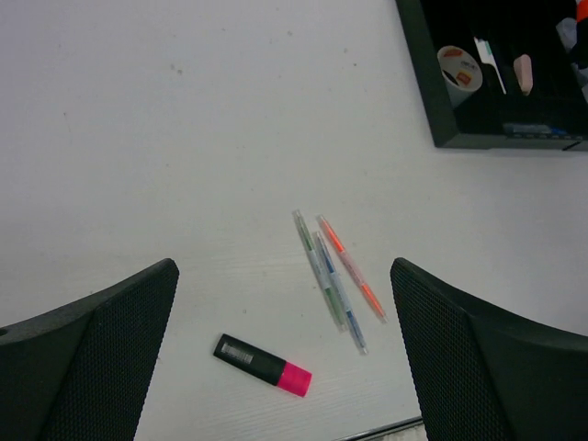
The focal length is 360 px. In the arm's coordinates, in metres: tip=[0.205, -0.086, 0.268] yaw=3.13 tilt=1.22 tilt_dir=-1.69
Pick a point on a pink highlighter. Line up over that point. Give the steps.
Pink highlighter: at (264, 365)
Where the gripper would land: (221, 329)
Offset right in the picture ≈ 0.043 m
Offset up in the picture ≈ -0.034 m
Picture right, in the arm's axes = (cos(yaw), sin(yaw)) = (cos(3.13), sin(3.13)) = (-1.000, 0.012)
Picture up, in the arm's axes = (-sin(yaw), cos(yaw)) = (-0.012, -1.000)
Move = offset right * picture right + offset up * picture up = 0.043 * (-1.000, 0.012) + (-0.034) * (-0.012, -1.000) = (-0.043, 0.035) m
Goal = tip + move = (0.205, -0.086) + (-0.043, 0.035) = (0.162, -0.051) m
Distance to move = sqrt((-0.043)^2 + 0.035^2) = 0.055 m
Lined up before the move (within 0.02 m)? 0.055 >= 0.02, so no
